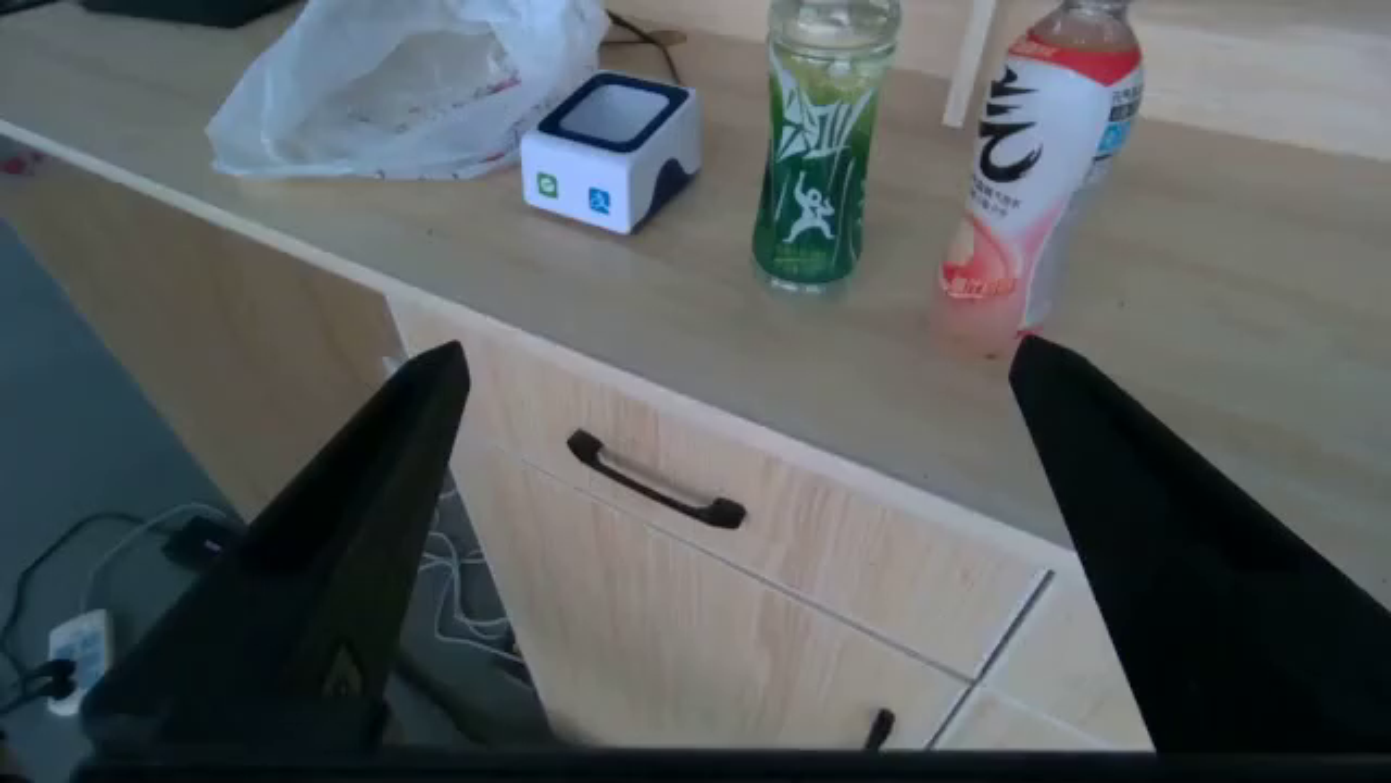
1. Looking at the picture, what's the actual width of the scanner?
Around 13.5 centimeters
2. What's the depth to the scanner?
Around 49.1 centimeters
